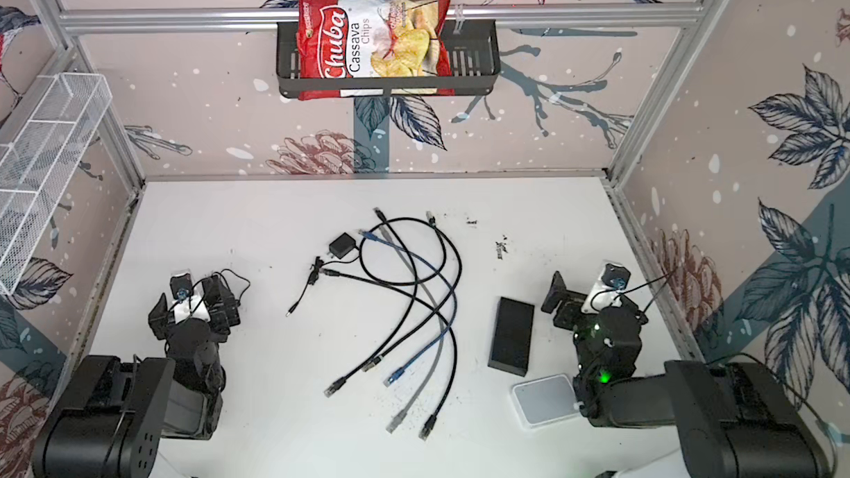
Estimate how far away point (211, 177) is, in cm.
133.1
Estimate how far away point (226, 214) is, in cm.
118.1
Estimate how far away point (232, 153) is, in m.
1.254
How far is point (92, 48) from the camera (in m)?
1.022
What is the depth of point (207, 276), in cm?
104.5
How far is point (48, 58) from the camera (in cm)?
95.7
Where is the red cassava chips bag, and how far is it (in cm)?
(338, 37), 90.8 cm
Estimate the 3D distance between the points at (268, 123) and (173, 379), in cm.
76.9
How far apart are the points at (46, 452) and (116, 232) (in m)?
0.832
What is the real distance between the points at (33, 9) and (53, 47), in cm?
7.7
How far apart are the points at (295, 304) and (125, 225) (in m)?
0.519
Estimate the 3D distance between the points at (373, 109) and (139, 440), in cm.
87.6
